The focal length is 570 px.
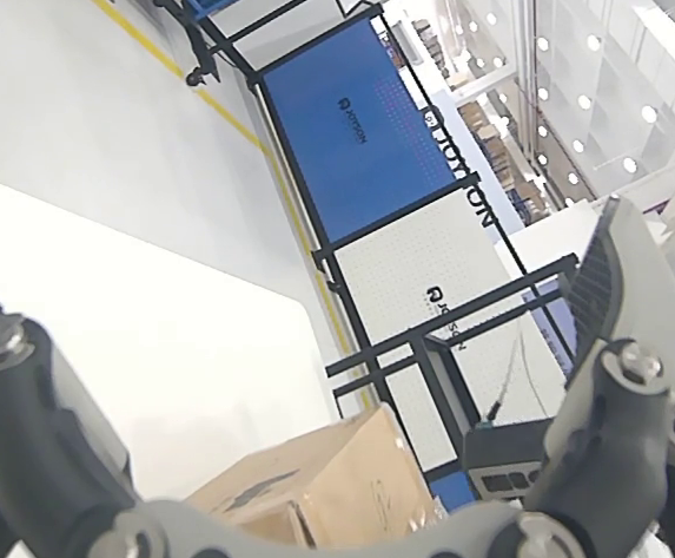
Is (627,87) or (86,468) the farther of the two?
(627,87)

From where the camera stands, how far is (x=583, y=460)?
0.075 metres

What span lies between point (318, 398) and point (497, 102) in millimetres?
5158

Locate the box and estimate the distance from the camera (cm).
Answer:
(316, 480), 36.2 cm

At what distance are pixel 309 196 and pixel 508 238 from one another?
1.292m

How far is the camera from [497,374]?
3.184 metres

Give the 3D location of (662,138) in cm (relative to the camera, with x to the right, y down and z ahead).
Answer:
(307.7, -130.0, 515.2)

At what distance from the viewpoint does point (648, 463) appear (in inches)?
2.90

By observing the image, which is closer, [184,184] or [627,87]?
[184,184]

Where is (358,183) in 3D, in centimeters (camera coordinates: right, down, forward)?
(13.4, -60.3, 356.2)

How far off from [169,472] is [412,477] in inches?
9.04

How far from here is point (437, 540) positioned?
0.223ft

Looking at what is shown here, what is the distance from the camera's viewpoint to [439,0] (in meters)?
4.903

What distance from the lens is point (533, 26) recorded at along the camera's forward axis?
5.121 m

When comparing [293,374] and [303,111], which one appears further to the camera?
[303,111]

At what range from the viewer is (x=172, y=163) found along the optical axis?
232.5 centimetres

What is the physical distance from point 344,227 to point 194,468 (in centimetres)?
305.6

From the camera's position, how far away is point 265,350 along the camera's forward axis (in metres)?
0.791
